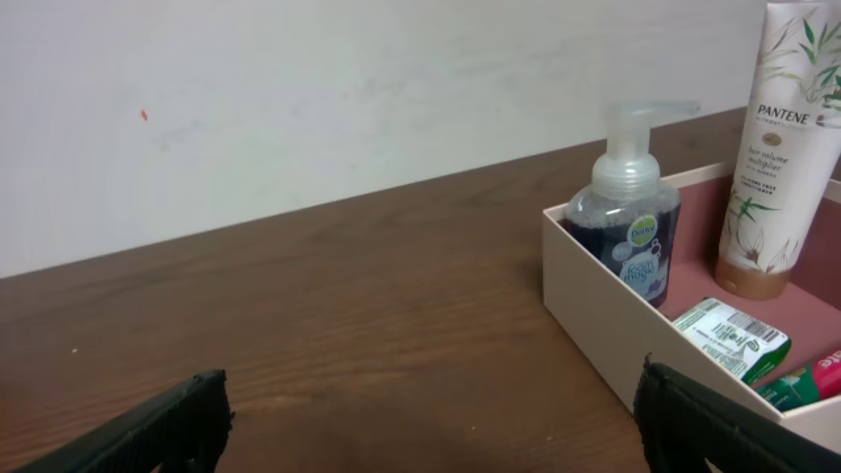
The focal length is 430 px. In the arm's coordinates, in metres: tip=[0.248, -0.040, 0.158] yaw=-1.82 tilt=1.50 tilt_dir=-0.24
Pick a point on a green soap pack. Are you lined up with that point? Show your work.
Green soap pack: pixel (749, 347)
Where the gripper would land if lowered straight down: below the picture
Error right in the picture ≈ 0.185 m
Error up in the picture ≈ 0.128 m
Picture right, in the arm's axes = (cos(yaw), sin(yaw)) = (cos(-1.82), sin(-1.82)) = (-0.247, -0.969)
Picture up, in the arm's axes = (-sin(yaw), cos(yaw)) = (0.969, -0.247)
Move = error right × picture right + error up × picture up = 0.185 × (-0.247, -0.969) + 0.128 × (0.969, -0.247) = (0.078, -0.211) m
Goal = tip + move = (0.248, -0.040) + (0.078, -0.211) = (0.326, -0.251) m
Distance to move = √(0.078² + (-0.211)²) = 0.225 m
Lined up (within 0.02 m)? 0.225 ≥ 0.02, so no
